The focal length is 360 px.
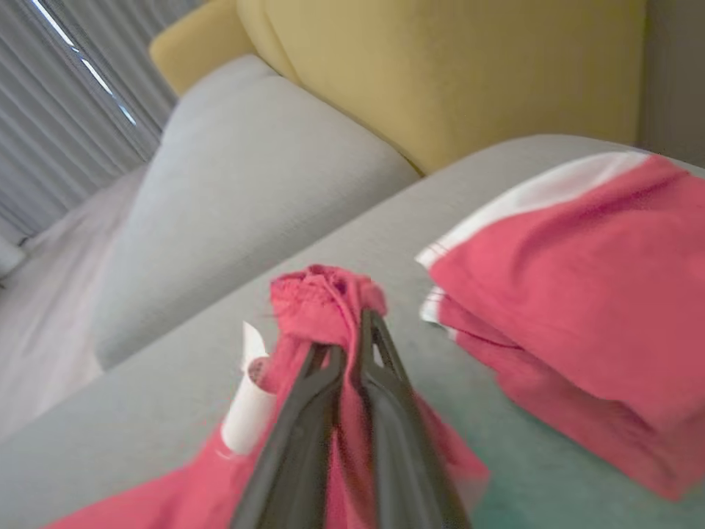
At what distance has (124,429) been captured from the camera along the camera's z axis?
0.26 m

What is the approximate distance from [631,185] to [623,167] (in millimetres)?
20

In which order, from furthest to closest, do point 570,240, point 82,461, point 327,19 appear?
point 327,19
point 82,461
point 570,240

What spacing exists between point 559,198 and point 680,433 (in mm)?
130

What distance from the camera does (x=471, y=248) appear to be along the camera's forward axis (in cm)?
20.5

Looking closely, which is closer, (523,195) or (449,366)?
(449,366)

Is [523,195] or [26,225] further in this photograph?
[26,225]

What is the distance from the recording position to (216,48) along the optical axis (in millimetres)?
2213

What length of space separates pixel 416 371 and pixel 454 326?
33 mm

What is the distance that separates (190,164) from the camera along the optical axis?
0.80 metres

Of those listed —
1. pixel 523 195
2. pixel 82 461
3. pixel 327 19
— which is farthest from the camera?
pixel 327 19

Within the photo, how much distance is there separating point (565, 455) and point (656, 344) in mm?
58

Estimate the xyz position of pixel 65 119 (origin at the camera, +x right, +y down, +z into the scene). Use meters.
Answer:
(-2.290, -1.161, 2.877)

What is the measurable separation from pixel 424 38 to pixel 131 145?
3435 millimetres

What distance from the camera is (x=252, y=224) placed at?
502mm

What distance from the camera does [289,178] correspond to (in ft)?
1.76

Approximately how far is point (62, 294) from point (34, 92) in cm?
203.8

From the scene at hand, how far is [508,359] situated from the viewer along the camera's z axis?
6.54 inches

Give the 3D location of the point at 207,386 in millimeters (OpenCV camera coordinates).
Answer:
(-107, 90, 258)

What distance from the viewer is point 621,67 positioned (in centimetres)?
45.5

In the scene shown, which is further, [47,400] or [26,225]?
[26,225]

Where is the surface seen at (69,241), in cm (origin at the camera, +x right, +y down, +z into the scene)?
(-192.7, -15.9, 241.3)

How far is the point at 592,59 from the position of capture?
43.4 centimetres
